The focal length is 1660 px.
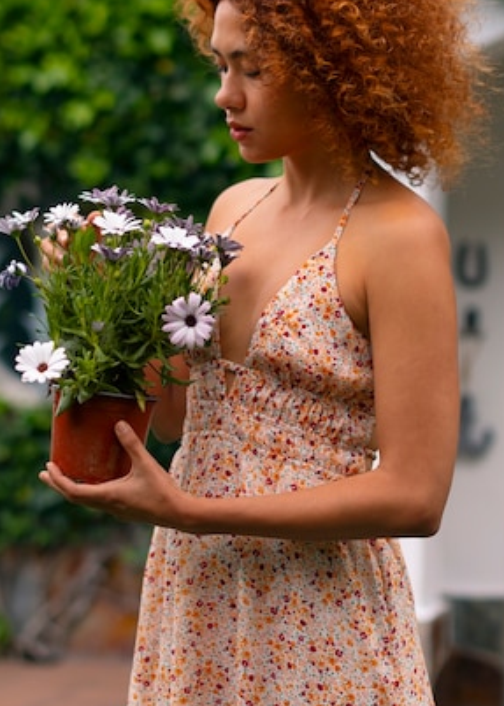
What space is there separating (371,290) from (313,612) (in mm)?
393

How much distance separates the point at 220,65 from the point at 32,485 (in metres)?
5.13

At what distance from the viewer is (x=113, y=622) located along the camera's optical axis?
23.1 feet

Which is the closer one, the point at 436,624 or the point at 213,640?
the point at 213,640

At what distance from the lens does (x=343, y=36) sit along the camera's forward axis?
1931 millimetres

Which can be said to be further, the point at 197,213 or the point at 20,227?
the point at 197,213

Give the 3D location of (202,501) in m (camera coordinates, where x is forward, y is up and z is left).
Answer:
(1.88, -0.17, 0.06)

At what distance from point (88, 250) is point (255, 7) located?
349mm

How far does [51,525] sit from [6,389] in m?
0.67

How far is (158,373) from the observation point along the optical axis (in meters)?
1.99

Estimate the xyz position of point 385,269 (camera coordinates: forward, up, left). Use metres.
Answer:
(1.92, 0.10, -0.15)

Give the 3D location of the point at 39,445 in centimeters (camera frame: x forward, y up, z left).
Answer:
(704, -39, 90)

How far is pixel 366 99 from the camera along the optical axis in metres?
1.96

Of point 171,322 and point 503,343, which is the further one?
point 503,343

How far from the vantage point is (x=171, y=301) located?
1901 mm

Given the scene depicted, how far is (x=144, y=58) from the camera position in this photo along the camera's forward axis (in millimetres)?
6787

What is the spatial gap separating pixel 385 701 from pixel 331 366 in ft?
1.32

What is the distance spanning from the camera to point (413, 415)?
189cm

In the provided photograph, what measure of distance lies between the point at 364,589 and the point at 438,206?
144 inches

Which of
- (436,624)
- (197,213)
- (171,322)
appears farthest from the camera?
(197,213)

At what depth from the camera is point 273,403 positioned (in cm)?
202

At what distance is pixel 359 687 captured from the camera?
1.97 meters

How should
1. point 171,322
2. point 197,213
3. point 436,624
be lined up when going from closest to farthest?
point 171,322, point 436,624, point 197,213
